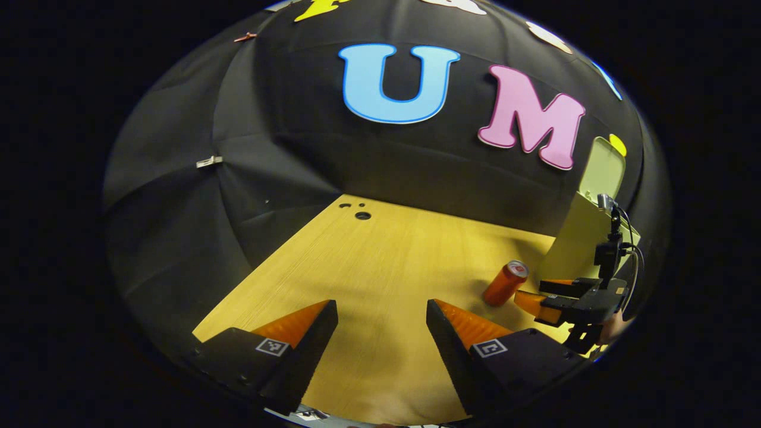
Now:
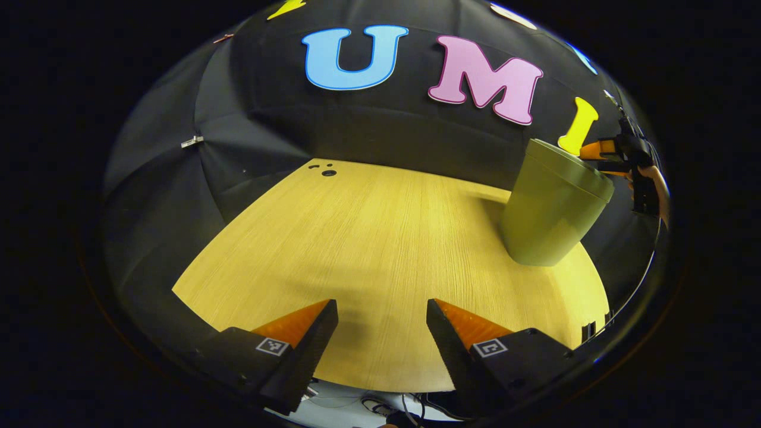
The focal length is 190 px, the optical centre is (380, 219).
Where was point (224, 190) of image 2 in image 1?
[244, 220]
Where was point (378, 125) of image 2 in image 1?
[421, 166]
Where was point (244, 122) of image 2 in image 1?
[267, 145]
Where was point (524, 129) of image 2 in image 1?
[564, 174]
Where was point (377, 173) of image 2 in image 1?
[415, 217]
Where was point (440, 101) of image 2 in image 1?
[490, 144]
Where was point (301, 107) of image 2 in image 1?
[335, 137]
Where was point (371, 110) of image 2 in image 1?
[415, 148]
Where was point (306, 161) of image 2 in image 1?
[336, 198]
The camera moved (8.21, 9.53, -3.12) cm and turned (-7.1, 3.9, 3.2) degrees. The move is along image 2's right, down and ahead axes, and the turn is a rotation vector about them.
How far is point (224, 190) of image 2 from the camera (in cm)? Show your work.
Same point in image 1: (244, 220)
Lens distortion: too large to triangulate
Depth ~ 56.8 cm
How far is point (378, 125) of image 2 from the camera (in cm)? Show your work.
Same point in image 1: (421, 166)
Lens distortion: too large to triangulate
Depth ~ 54.5 cm
